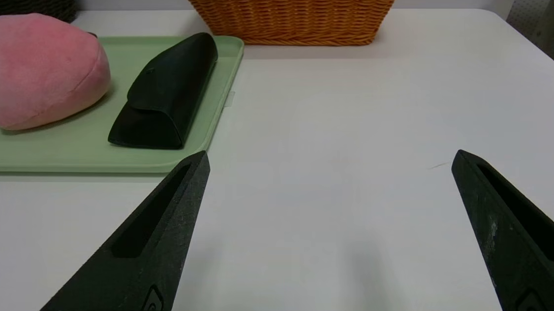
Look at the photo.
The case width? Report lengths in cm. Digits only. 6.8
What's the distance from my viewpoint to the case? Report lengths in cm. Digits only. 28.2
